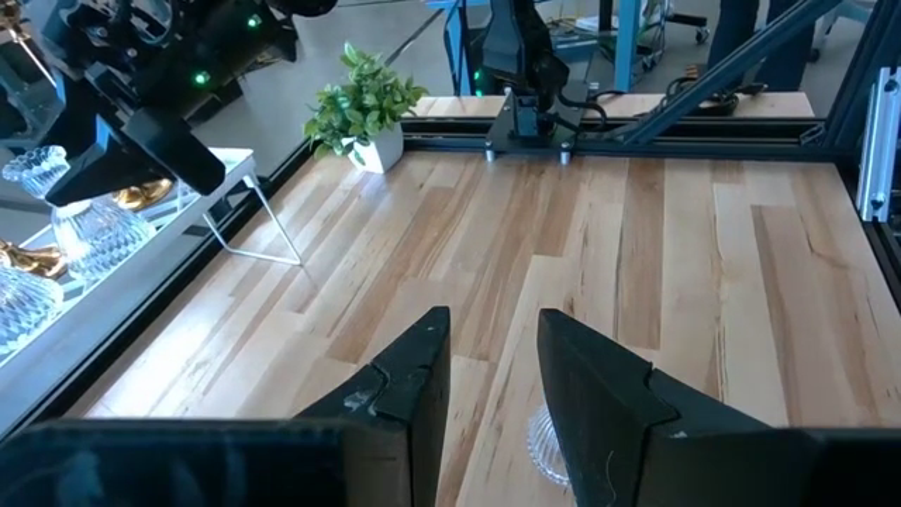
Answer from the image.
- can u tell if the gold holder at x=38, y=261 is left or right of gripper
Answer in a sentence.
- The gold holder at x=38, y=261 is positioned to the gripper's left.
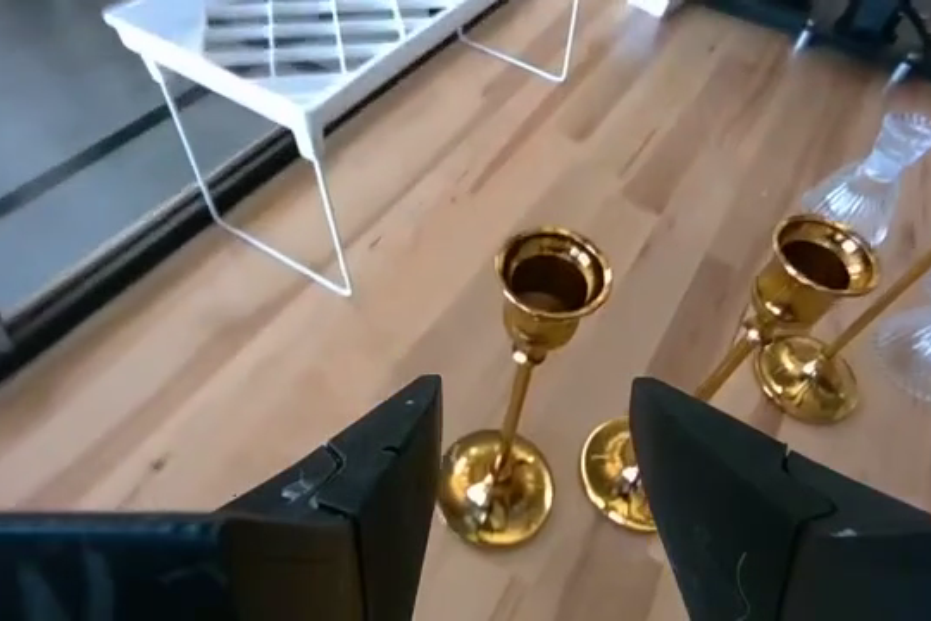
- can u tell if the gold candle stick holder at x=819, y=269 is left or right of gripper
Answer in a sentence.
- The gold candle stick holder at x=819, y=269 is positioned to the gripper's right.
